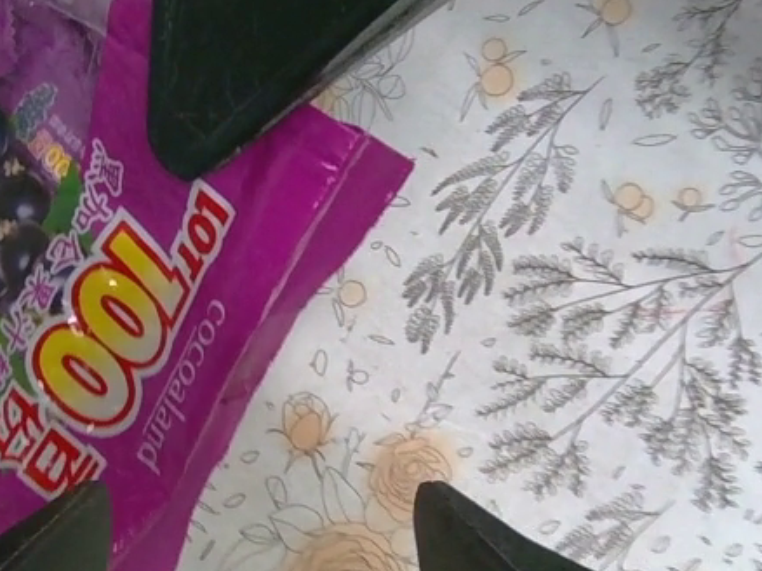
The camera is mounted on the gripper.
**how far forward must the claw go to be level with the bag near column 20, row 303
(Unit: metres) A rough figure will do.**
0.04

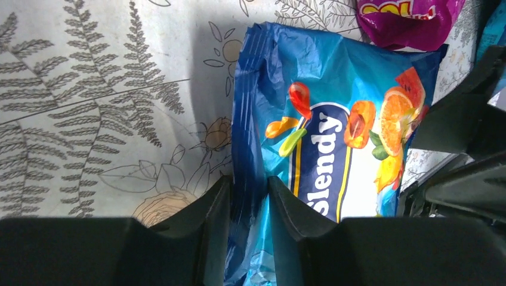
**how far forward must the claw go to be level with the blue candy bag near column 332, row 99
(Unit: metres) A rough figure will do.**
0.03

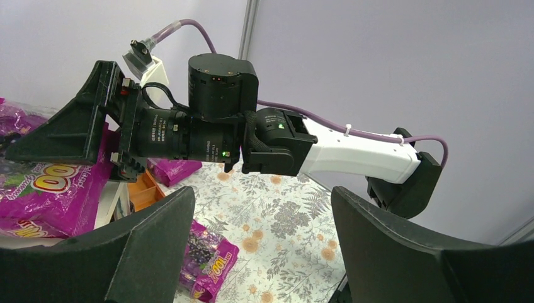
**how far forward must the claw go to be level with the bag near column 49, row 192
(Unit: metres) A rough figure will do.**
0.05

